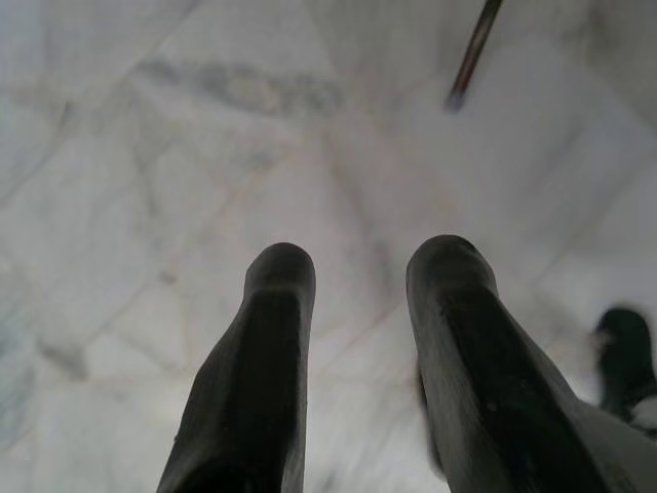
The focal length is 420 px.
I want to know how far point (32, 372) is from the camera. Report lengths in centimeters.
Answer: 69.9
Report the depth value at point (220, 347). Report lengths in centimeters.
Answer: 7.0
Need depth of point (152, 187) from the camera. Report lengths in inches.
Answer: 27.6
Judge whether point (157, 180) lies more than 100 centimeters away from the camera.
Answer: No
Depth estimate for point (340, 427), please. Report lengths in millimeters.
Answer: 624
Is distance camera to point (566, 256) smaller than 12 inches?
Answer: No
